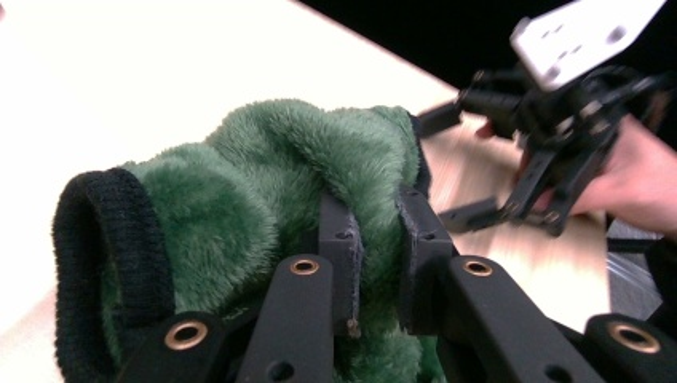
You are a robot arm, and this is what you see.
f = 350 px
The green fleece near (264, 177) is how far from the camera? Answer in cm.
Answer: 10.5 cm
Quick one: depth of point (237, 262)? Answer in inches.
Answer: 3.7 in
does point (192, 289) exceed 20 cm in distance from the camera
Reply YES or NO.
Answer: NO
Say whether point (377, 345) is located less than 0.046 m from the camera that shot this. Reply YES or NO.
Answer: NO
